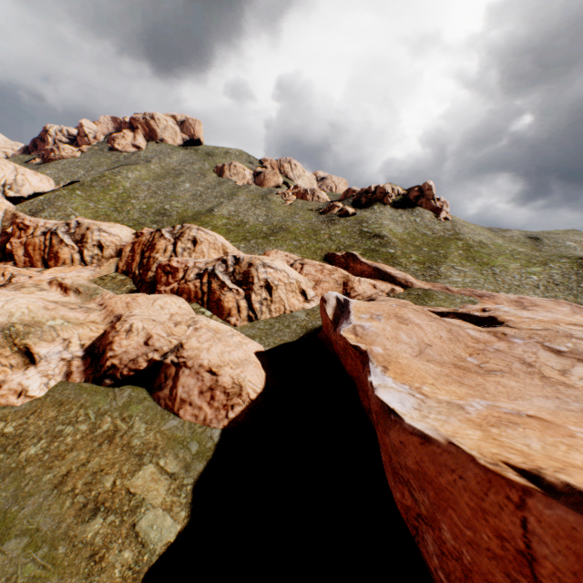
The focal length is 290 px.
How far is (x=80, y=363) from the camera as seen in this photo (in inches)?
894

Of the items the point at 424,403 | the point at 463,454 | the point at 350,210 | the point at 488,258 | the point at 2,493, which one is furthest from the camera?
the point at 350,210

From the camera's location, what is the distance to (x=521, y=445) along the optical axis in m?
8.19

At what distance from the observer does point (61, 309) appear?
26922mm

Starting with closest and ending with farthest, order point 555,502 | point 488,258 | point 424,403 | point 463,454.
point 555,502 → point 463,454 → point 424,403 → point 488,258

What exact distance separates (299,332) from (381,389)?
18269mm

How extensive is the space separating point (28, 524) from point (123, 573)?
5641mm

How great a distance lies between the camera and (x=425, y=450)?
27.9 ft

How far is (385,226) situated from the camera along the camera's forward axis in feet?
209

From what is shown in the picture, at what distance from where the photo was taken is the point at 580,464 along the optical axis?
7.49 meters

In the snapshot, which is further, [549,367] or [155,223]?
[155,223]

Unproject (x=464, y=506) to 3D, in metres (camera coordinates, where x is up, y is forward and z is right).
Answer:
(-5.59, 7.59, 4.49)

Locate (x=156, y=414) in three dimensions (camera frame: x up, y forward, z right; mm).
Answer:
(-8343, 19703, -9143)

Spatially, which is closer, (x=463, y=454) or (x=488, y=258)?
(x=463, y=454)

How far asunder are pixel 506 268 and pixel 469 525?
4815 centimetres

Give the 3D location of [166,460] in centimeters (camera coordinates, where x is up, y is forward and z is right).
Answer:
(-960, 1656, -712)

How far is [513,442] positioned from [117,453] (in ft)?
63.4

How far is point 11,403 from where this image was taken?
19.9 meters

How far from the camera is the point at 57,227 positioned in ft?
148

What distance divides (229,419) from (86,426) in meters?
8.97

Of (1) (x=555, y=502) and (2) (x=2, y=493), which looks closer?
(1) (x=555, y=502)

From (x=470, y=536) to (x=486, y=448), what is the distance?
2.15 m

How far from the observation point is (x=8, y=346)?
70.7ft
